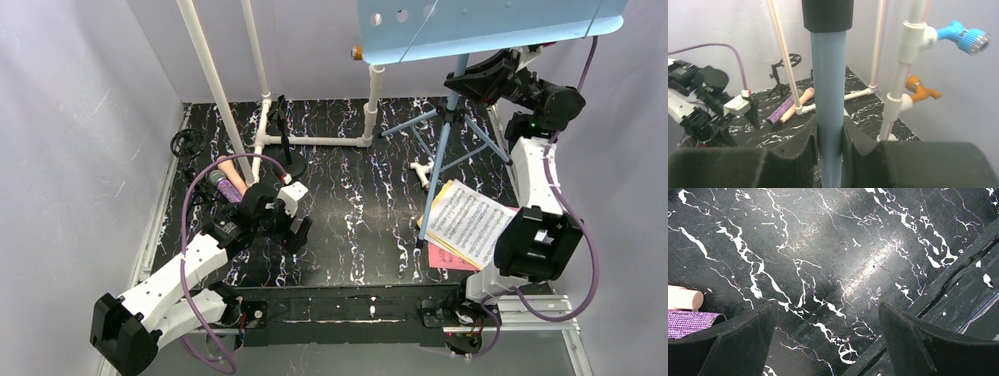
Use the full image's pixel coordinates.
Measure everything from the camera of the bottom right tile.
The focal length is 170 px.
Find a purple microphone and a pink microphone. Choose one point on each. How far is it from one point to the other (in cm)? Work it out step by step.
Purple microphone: pixel (689, 322), depth ≈ 19.8 cm
Pink microphone: pixel (685, 299), depth ≈ 21.1 cm
Offset across the image ≈ 3.1 cm
Depth offset = 21.1 - 19.8 = 1.3 cm
Distance = √(offset across the image² + depth offset²) = √(3.1² + 1.3²) = 3.4 cm
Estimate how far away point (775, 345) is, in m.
0.253
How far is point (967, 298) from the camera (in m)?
0.277
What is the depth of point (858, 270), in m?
0.253
